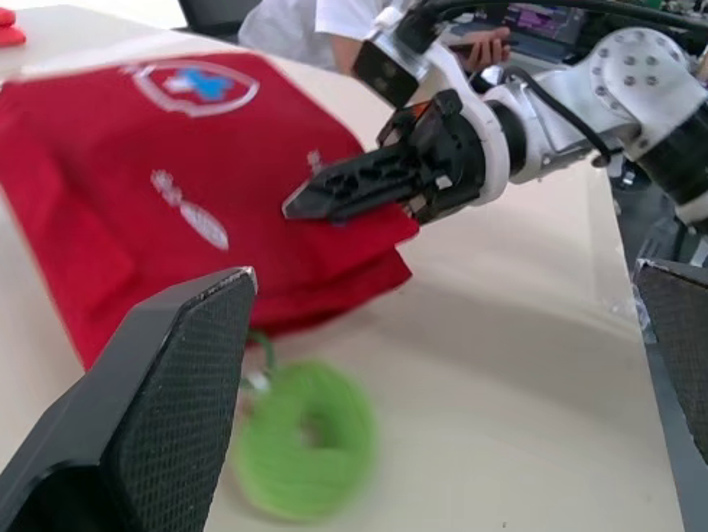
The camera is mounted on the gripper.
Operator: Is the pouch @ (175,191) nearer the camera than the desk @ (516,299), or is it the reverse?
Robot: pouch
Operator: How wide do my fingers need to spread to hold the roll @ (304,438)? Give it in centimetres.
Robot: 5.5
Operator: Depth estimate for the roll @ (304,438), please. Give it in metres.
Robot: 0.242
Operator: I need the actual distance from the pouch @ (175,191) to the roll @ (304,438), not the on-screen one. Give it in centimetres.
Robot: 13.6
